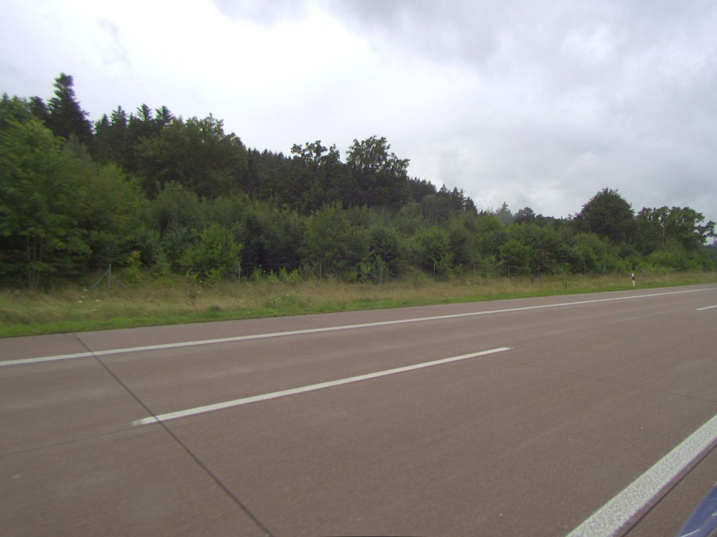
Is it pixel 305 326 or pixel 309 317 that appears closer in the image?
pixel 305 326

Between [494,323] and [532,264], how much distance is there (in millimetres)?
38311

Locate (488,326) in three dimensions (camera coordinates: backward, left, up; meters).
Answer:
(-10.55, -3.11, -1.33)

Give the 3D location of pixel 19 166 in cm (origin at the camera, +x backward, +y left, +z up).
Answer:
(-1944, 1445, 421)

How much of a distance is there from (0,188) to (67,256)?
360 cm

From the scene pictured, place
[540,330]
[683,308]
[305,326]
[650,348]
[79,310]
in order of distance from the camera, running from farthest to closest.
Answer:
[683,308], [79,310], [305,326], [540,330], [650,348]

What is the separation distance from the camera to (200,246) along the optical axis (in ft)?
87.8

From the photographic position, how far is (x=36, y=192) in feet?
76.7

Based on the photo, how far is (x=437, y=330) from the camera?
9.86m

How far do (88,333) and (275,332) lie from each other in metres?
3.85

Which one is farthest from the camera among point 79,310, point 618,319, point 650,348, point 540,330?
point 79,310

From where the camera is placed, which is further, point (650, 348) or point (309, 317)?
point (309, 317)

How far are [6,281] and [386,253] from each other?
23.4m

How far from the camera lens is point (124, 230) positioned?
25588 mm

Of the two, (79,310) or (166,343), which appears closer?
(166,343)

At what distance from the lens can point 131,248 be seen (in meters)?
26.0

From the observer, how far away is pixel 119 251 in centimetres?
2387

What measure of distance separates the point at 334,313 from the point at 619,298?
542 inches

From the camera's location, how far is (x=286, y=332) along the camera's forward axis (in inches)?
377

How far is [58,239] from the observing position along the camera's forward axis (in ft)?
75.1

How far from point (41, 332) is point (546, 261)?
47.1 m

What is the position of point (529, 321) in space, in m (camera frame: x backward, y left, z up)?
(-11.65, -4.53, -1.34)

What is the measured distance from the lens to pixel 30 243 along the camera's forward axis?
859 inches
